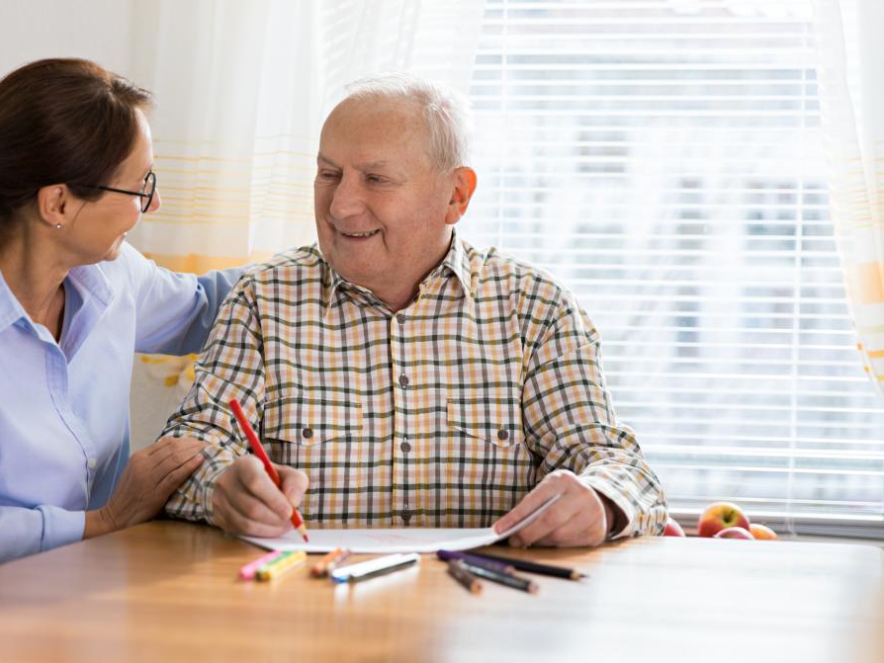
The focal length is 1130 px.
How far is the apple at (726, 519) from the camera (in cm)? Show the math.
Endpoints: (697, 529), (749, 520)
Real size ≈ 11.1 cm
Size in pixels = √((749 − 697)² + (529 − 520)²) = 53 px
Distance = focal length × real size ÷ size in pixels = 1130 × 11.1 ÷ 53 = 236.7 cm
